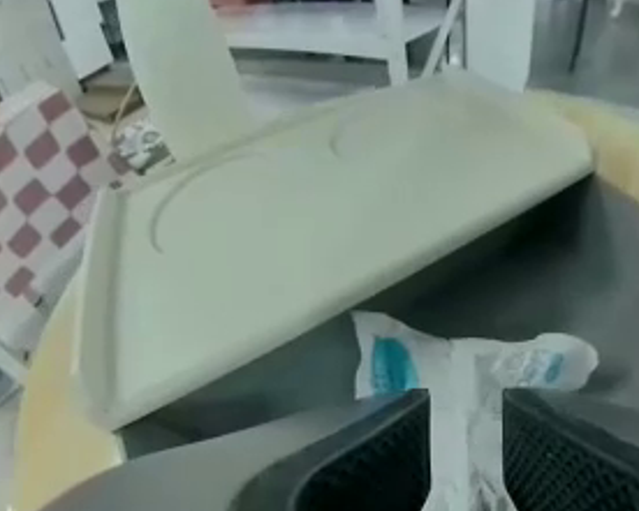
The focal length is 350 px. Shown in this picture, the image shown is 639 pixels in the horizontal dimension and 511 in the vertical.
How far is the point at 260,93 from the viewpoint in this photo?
2.039 m

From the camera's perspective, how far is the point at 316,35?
45.44 inches

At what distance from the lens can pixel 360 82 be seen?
72.02 inches

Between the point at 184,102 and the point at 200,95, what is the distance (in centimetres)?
1.3

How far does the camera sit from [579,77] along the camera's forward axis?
48.83 inches

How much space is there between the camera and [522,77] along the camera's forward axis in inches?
47.36

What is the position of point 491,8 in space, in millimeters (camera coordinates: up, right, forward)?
(932, 570, 1001)

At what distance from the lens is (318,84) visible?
1.943 meters

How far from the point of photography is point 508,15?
1.006 metres

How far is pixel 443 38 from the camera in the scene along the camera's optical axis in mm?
1067

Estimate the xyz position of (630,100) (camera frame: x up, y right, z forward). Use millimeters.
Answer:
(686, 1300, 1016)

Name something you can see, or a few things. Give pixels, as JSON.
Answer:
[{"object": "lid", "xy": [311, 241]}]
